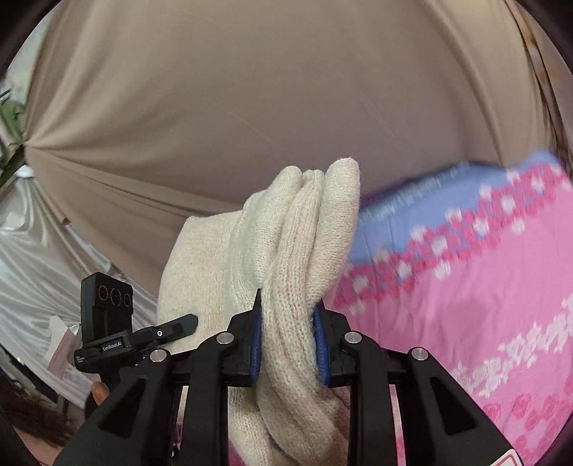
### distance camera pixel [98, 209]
60.8 cm from the camera.

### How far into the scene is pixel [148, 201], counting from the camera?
About 59.6 cm.

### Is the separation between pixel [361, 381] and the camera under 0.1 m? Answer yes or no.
yes

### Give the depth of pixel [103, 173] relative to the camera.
49.3 cm.

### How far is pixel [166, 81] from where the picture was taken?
Depth: 28.6 cm.

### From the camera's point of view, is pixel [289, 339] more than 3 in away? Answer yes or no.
yes

